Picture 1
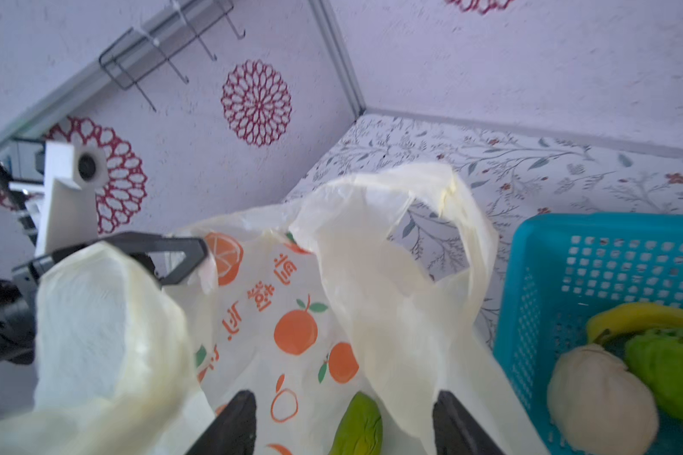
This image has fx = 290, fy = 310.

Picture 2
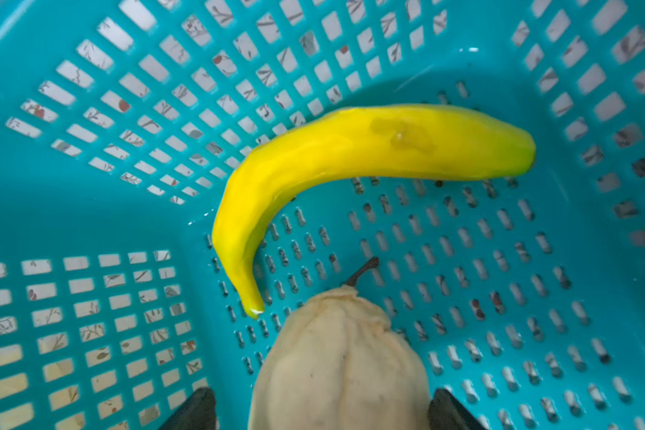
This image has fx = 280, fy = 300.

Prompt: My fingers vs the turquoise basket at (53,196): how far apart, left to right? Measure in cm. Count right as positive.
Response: -12

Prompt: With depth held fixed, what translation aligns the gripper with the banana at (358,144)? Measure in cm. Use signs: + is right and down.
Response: (+2, -7)

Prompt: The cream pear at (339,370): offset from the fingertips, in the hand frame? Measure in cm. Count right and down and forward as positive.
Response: (+1, -1, +1)

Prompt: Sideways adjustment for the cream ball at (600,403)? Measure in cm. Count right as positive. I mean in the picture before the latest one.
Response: +20

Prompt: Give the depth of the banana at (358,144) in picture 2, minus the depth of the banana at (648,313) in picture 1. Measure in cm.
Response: -15

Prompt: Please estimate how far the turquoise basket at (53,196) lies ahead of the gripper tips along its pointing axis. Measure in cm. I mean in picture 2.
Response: 6

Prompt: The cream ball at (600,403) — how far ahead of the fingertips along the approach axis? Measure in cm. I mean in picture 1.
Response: 8

